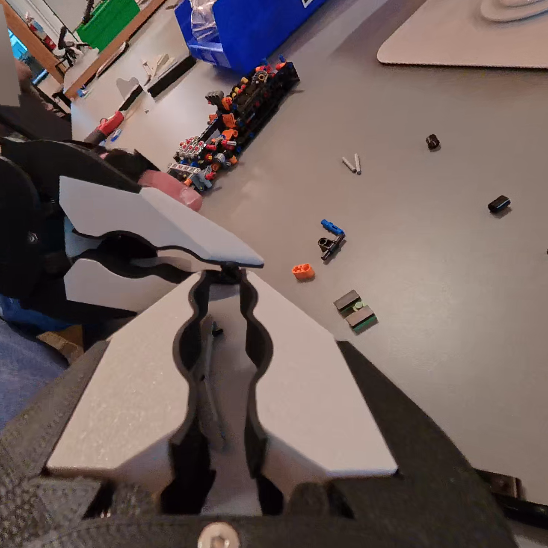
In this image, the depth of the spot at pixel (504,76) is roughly 30.1 cm.
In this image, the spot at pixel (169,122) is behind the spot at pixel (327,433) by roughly 58.3 cm.
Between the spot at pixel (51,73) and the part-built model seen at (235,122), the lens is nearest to the part-built model seen at (235,122).
